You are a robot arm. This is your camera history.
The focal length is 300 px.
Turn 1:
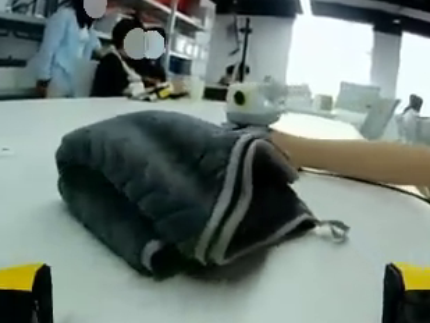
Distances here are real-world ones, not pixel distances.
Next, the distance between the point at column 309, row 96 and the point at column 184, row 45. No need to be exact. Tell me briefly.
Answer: Estimated: 7 feet.
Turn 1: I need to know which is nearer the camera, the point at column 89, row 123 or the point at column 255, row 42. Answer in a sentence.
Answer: That's the point at column 89, row 123.
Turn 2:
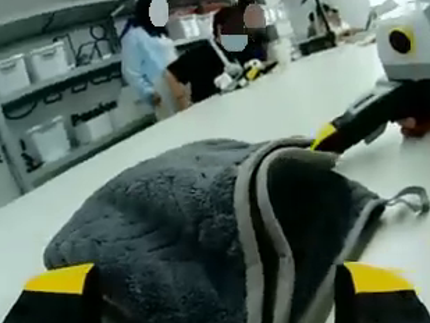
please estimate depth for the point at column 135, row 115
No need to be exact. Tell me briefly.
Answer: Roughly 8 feet from the viewpoint.
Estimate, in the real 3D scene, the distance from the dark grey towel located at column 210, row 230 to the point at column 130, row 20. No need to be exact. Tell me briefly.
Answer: About 11 feet apart.
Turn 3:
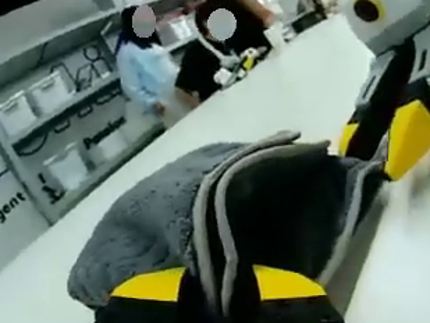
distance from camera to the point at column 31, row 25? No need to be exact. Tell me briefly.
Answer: Estimated at 8 feet.
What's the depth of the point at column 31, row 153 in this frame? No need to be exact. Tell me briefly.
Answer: Close to 7 feet.
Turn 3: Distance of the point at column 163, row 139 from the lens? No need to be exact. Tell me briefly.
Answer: Looks like 3 feet.
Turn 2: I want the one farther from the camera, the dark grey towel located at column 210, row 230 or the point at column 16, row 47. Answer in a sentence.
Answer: The point at column 16, row 47 is farther.
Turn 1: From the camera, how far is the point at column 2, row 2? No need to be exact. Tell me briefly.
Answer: Somewhere near 5 feet.
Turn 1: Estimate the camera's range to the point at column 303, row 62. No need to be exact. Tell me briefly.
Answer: Somewhere near 19 feet.
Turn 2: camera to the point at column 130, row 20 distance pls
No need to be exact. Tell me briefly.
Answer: Somewhere near 10 feet.
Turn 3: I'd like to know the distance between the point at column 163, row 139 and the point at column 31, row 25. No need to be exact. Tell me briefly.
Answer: Close to 9 feet.
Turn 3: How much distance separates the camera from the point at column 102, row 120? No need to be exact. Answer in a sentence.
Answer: The depth is 9 feet.
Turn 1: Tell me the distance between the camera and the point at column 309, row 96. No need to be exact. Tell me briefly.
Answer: Roughly 12 feet from the viewpoint.
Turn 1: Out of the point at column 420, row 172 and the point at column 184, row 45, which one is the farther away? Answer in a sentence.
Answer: My answer is the point at column 184, row 45.
